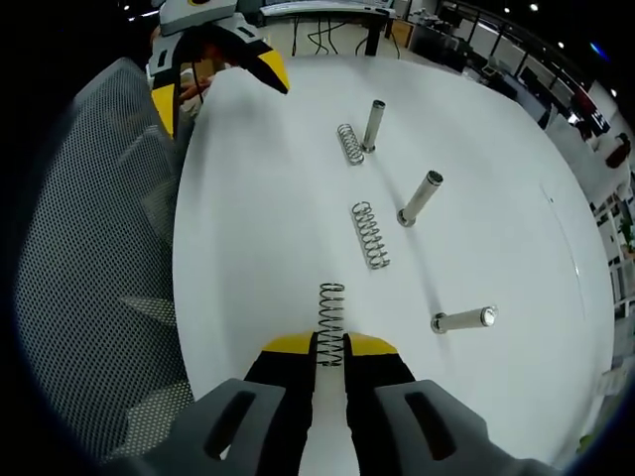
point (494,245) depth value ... 169 mm.
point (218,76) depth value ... 299 mm.
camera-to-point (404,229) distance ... 169 mm.
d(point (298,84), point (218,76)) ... 210 mm.
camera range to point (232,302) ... 138 mm.
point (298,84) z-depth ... 266 mm.
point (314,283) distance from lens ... 148 mm.
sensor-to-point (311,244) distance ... 160 mm.
